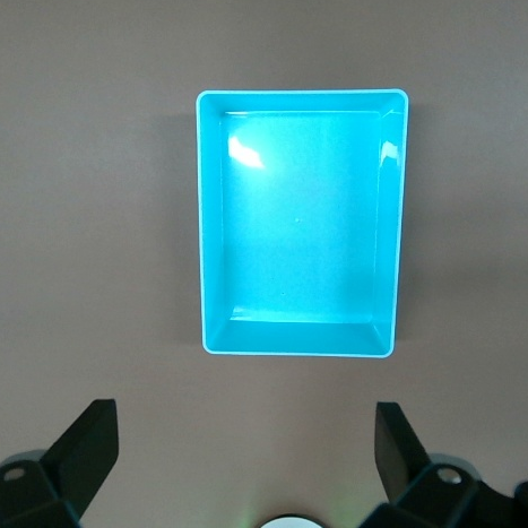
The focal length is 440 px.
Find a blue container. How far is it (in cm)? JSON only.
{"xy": [301, 166], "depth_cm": 61.0}
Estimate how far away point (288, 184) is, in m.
0.616
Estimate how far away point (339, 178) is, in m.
0.610
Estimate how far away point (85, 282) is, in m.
0.659
